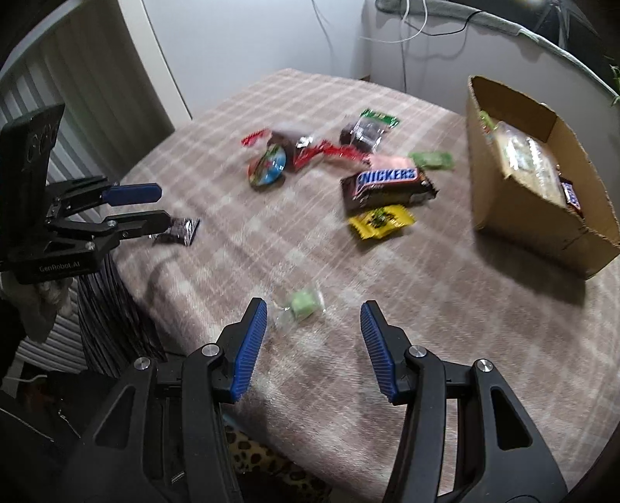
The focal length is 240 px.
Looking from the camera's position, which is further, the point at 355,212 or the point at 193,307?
the point at 355,212

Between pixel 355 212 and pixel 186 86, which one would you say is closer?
pixel 355 212

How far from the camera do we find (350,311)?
14.3 centimetres

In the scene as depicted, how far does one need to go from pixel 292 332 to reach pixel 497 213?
163 millimetres

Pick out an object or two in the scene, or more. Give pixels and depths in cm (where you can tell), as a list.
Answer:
- table [446,329]: 12.6 cm
- box [570,194]

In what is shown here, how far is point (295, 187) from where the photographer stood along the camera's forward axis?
8.16 inches

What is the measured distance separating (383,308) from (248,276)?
0.095 m

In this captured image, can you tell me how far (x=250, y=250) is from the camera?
178 millimetres

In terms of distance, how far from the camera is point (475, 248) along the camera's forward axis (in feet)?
0.500

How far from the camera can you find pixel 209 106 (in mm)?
376

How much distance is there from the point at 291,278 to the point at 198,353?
0.094 metres

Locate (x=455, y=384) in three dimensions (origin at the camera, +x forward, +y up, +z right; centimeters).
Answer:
(6.2, -4.9, 5.1)

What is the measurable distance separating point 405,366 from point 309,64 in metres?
0.640

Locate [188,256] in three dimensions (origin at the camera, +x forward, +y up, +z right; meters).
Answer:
(0.183, -0.010, -0.103)

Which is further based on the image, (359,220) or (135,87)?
(135,87)

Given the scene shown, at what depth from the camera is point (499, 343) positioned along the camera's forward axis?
11.1 cm

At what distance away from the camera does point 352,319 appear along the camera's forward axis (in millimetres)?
141

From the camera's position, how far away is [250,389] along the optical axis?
12.3 cm
